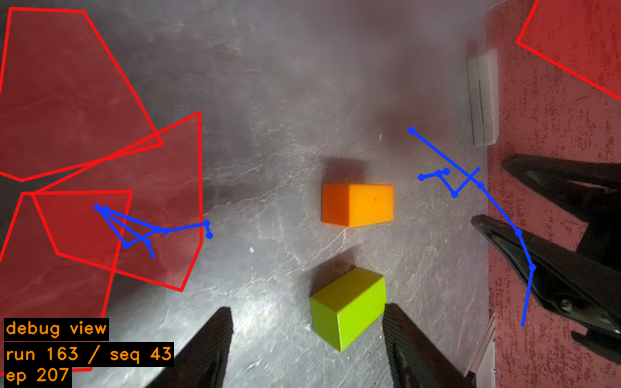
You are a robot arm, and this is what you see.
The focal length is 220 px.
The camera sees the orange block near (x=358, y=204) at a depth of 0.160 m.
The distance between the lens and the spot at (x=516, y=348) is 0.566 m.
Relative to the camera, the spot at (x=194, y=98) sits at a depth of 0.117 m.
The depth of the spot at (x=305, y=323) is 0.167 m.
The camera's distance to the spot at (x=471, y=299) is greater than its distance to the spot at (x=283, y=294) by 0.301 m.
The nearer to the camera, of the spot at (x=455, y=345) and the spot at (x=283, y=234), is the spot at (x=283, y=234).
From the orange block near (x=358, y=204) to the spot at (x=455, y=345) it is 0.417 m.
